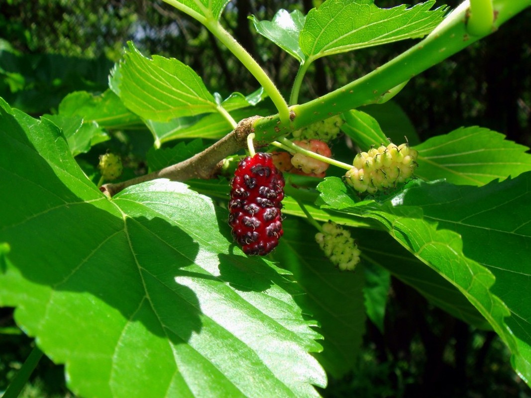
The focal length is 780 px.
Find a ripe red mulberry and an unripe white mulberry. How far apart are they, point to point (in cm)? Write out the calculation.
Ripe red mulberry: at (257, 204), depth ≈ 18.0 cm
Unripe white mulberry: at (381, 167), depth ≈ 18.2 cm
Offset across the image ≈ 3.0 cm
Depth offset = 18.2 − 18.0 = 0.2 cm
Distance = √(offset across the image² + depth offset²) = √(3.0² + 0.2²) = 3.0 cm
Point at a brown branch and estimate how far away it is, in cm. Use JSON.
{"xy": [195, 162], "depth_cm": 20.5}
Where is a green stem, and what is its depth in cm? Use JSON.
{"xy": [252, 68], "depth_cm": 17.8}
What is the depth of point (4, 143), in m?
0.171
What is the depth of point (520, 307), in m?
0.174
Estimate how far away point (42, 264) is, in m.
0.152
